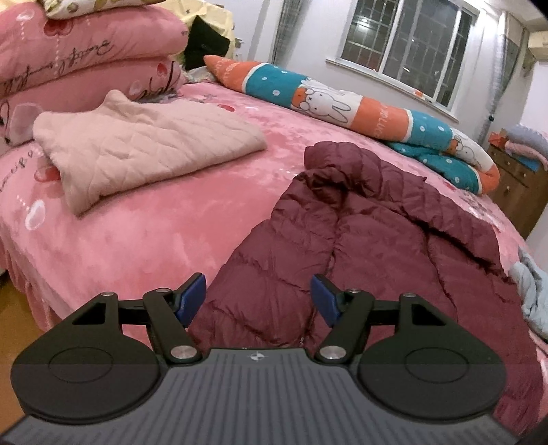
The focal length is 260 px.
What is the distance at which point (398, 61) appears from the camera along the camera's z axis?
183.8 centimetres

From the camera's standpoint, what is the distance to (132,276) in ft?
0.641

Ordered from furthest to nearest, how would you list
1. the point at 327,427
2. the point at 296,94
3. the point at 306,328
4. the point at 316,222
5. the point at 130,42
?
the point at 296,94 > the point at 130,42 > the point at 316,222 > the point at 306,328 > the point at 327,427

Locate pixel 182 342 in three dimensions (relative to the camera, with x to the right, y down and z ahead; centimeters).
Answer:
(-2.3, 3.7, 6.4)

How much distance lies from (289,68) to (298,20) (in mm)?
544

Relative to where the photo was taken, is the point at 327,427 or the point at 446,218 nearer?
the point at 327,427

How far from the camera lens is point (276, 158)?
1.611ft

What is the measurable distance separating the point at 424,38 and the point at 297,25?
50.58 inches

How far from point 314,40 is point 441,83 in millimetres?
1338

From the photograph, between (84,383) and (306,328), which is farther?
(306,328)

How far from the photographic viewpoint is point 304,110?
925 mm

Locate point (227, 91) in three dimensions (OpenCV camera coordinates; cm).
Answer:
(-14.6, -54.1, 99.1)

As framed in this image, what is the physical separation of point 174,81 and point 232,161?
1.542ft

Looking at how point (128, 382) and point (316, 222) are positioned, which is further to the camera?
point (316, 222)

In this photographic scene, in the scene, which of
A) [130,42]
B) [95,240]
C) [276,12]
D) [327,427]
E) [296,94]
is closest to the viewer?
[327,427]

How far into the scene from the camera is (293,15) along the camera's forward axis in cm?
178.5

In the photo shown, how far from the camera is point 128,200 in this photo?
0.885 ft

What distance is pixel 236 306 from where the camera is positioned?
167 millimetres

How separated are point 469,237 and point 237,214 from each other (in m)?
0.374

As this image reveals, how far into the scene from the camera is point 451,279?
23.8 cm

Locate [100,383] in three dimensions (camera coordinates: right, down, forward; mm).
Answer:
(-38, 39, 40)

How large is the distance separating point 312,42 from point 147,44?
207.2cm

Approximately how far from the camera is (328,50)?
1.961m
